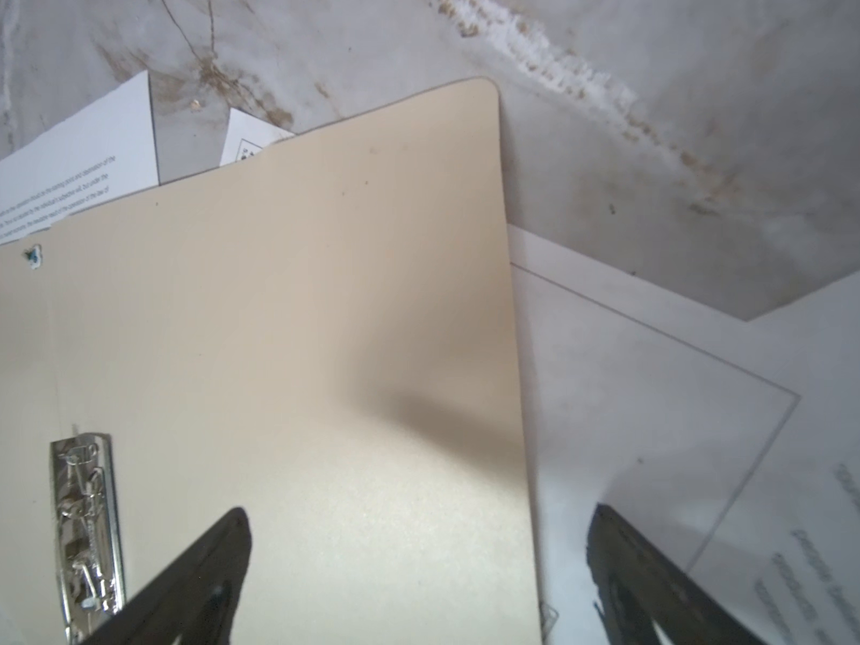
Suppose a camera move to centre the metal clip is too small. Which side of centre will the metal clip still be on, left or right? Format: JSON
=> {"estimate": "left"}
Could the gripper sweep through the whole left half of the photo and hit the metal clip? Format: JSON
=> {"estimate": "yes"}
